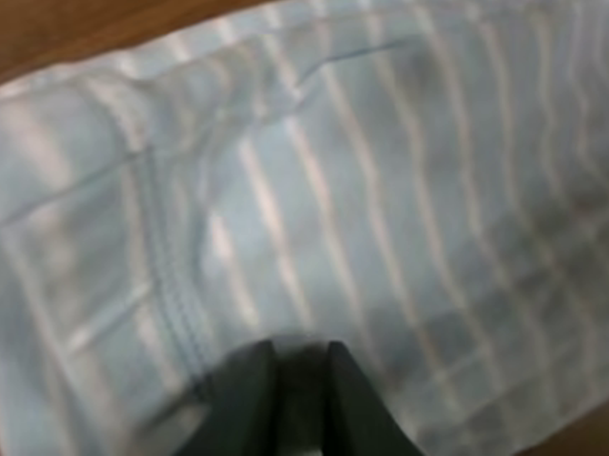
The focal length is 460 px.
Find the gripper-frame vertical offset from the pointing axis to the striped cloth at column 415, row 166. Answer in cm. 3.3 cm up
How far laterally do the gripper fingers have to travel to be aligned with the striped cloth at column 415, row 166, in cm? 2.6 cm right
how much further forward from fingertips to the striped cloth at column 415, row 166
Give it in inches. 1.1 in
